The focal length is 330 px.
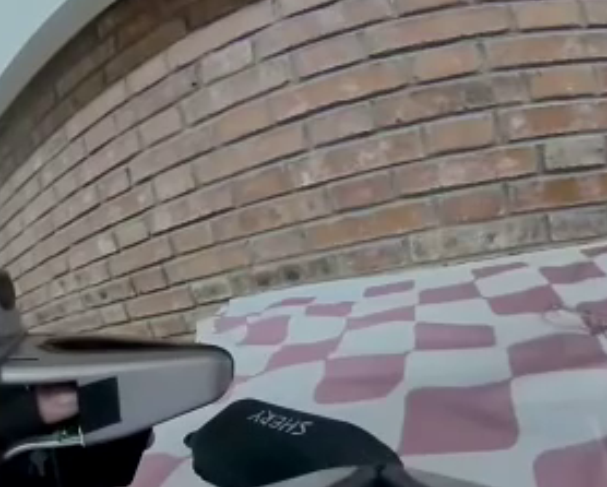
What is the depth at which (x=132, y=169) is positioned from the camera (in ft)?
2.388

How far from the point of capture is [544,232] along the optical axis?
0.460m

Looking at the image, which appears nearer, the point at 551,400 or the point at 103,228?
the point at 551,400

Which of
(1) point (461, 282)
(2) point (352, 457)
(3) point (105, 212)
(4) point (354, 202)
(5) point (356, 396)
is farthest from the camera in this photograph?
(3) point (105, 212)

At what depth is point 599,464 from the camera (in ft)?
0.359

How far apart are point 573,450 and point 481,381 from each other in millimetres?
94

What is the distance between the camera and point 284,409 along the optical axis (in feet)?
0.665

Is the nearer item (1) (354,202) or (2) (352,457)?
(2) (352,457)

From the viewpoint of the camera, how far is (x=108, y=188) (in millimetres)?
767

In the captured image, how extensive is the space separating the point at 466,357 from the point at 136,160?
74.1 centimetres

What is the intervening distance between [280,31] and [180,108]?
239 mm

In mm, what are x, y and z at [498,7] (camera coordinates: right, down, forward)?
(276, -388, 420)

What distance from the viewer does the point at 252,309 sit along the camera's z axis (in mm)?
602

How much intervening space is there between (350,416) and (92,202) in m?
0.822

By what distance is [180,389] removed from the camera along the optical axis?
5.36 inches

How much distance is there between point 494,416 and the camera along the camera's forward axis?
0.179m

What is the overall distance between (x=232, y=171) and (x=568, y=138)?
23.09 inches

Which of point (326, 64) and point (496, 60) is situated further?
point (326, 64)

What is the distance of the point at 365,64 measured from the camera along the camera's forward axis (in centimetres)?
51.6

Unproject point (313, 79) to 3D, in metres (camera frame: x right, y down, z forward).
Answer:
(0.008, -0.276, 0.552)

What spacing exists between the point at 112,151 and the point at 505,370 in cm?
84.9

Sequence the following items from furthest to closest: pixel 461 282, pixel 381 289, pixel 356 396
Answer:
pixel 381 289
pixel 461 282
pixel 356 396

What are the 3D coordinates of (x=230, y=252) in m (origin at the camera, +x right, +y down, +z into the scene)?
(-0.148, 0.016, 0.684)
